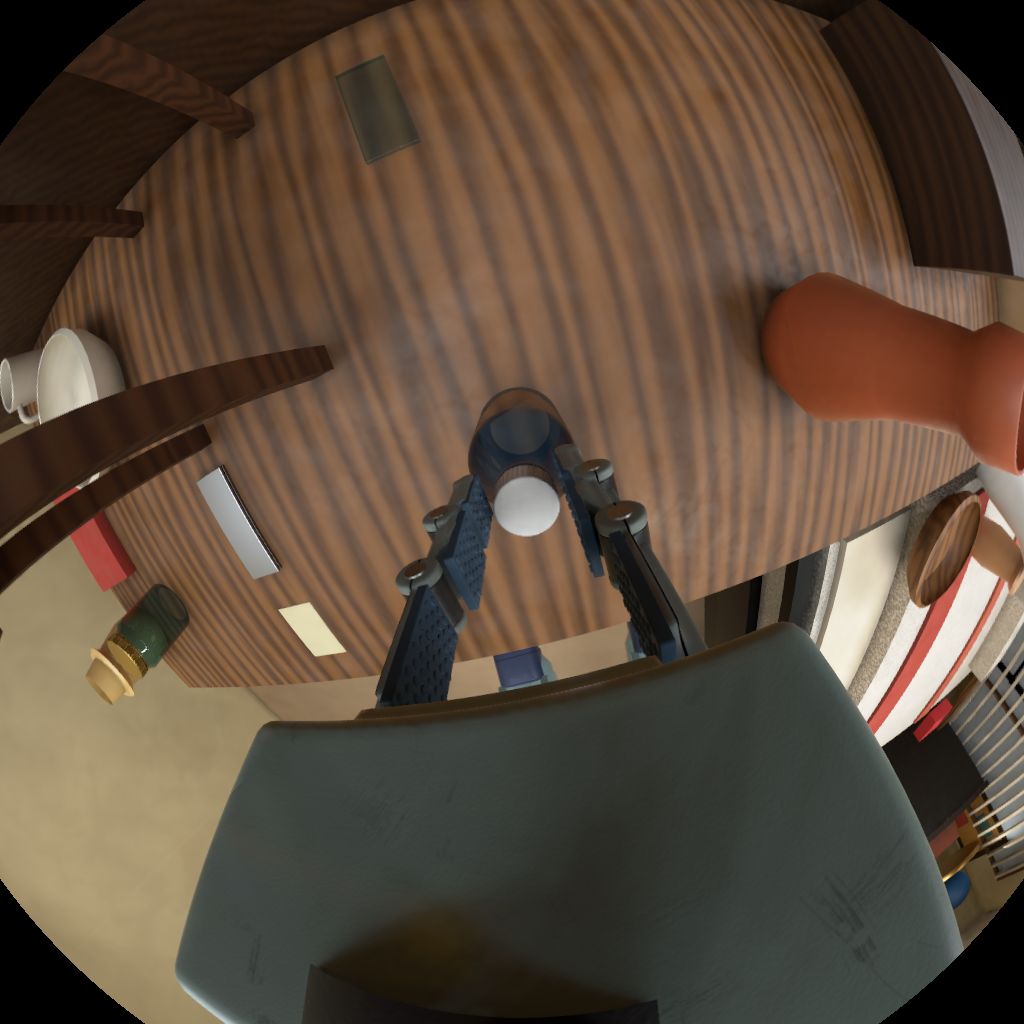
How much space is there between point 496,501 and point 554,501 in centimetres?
2.7

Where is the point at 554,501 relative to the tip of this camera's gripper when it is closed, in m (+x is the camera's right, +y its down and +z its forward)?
(0.015, 0.000, 0.007)

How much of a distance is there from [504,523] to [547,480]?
0.029 m

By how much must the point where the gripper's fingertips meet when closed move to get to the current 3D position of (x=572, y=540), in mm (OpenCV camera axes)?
(56, 33, 204)

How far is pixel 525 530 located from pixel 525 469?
0.097 feet

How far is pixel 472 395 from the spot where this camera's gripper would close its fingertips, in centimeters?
17.2

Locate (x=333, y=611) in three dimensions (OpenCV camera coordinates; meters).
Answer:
(-0.220, 0.122, 0.421)

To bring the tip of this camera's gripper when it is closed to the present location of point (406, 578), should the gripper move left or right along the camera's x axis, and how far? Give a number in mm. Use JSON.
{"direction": "left", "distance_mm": 38}

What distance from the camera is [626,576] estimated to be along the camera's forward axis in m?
0.088

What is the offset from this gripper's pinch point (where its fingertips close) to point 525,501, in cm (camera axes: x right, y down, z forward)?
(0.2, 0.0, 0.7)

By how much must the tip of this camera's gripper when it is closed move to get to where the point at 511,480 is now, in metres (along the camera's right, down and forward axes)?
(-0.005, -0.009, 0.003)

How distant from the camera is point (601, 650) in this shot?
150.7 cm

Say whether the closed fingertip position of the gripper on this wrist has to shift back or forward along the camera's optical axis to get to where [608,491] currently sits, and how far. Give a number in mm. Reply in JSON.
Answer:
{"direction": "back", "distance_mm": 31}

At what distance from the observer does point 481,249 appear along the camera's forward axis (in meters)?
0.253

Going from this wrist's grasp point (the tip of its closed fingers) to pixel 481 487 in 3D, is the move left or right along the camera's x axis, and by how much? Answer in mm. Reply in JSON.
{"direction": "left", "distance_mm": 20}

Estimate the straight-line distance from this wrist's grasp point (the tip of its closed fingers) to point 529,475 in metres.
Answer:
0.013

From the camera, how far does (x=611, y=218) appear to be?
23.8 cm

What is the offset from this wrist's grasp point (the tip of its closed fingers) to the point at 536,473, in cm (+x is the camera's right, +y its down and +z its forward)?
(0.7, -1.3, 0.9)

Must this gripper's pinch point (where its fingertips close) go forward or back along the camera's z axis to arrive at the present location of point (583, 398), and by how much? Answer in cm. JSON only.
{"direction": "forward", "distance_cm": 14.0}

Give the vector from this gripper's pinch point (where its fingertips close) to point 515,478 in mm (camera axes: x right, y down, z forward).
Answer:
(-3, -10, 3)
